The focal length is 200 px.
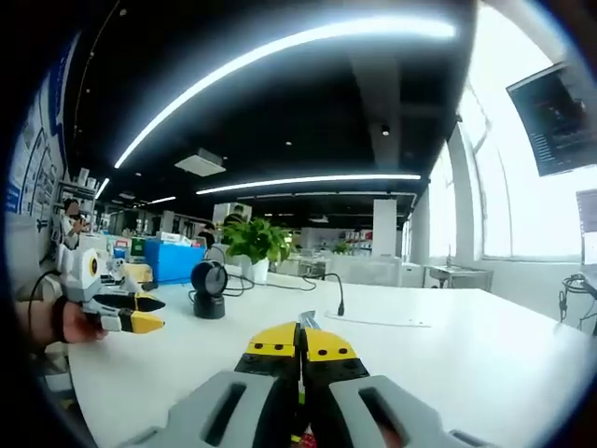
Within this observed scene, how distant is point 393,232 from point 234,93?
4858 mm

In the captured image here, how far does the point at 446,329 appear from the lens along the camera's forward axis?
14.16 inches

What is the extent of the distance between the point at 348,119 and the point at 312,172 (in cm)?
182.5

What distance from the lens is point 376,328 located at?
42.5 cm

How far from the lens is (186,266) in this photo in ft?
2.140

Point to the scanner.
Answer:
(209, 287)

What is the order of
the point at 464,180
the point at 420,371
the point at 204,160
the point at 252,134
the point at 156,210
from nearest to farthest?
the point at 420,371 → the point at 464,180 → the point at 252,134 → the point at 204,160 → the point at 156,210

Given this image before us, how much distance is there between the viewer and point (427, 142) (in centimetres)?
272.1

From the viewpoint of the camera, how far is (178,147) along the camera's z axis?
310.9 cm

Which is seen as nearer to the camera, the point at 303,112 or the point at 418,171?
the point at 303,112

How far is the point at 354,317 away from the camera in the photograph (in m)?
0.502

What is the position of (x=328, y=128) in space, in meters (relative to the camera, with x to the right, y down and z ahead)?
(0.288, -1.594, 2.798)

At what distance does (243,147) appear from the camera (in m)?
3.348

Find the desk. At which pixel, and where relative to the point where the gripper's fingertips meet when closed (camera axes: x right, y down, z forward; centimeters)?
(448, 344), offset (27.5, 18.3, 15.7)

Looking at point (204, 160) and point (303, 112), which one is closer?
point (303, 112)

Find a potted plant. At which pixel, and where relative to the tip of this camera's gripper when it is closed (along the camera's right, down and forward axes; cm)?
[254,244], offset (-27.2, 0.9, 76.5)

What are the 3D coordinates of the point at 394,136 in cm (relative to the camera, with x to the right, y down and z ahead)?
(135.1, -151.2, 274.1)

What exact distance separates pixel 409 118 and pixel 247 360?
3.148 meters

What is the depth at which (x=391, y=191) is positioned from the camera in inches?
190.80

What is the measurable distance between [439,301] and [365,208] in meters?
5.192
